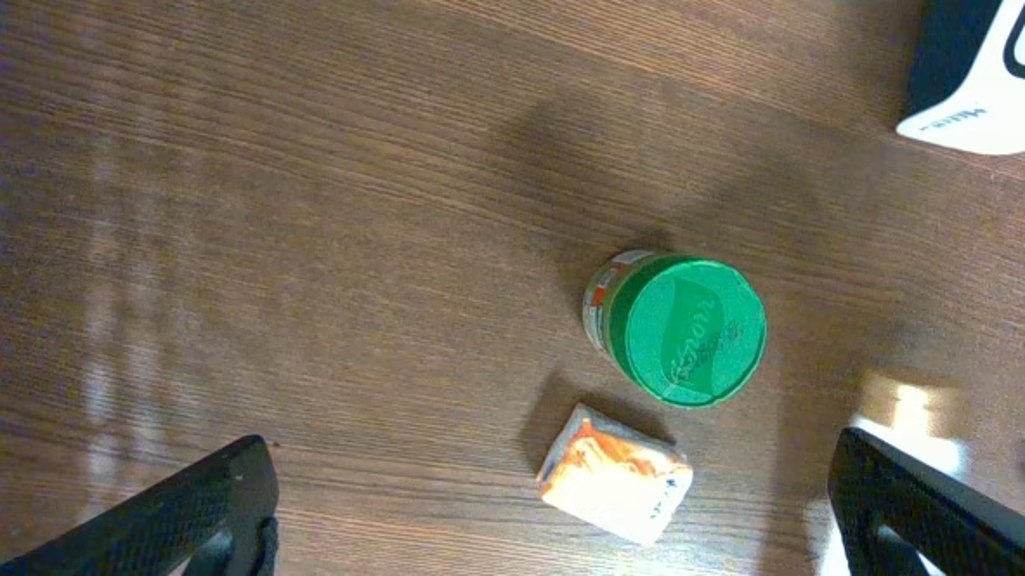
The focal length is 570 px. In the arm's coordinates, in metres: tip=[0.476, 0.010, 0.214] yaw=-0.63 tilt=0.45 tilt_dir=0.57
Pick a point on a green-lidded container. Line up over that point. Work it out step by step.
Green-lidded container: pixel (672, 307)
Spot straight below the gripper: (486, 311)
Error right in the picture ≈ 0.075 m
Error up in the picture ≈ 0.010 m
Picture right, in the arm's axes = (cos(yaw), sin(yaw)) = (cos(-0.63), sin(-0.63)) = (0.808, -0.589)
Picture up, in the arm's axes = (-sin(yaw), cos(yaw)) = (0.589, 0.808)
Move = error right × picture right + error up × picture up = 0.075 × (0.808, -0.589) + 0.010 × (0.589, 0.808) = (0.066, -0.036) m
Target = tip + move = (0.476, 0.010) + (0.066, -0.036) = (0.542, -0.026) m
Distance to move = √(0.066² + (-0.036)²) = 0.075 m
Already lined up (within 0.02 m)? 0.075 ≥ 0.02, so no
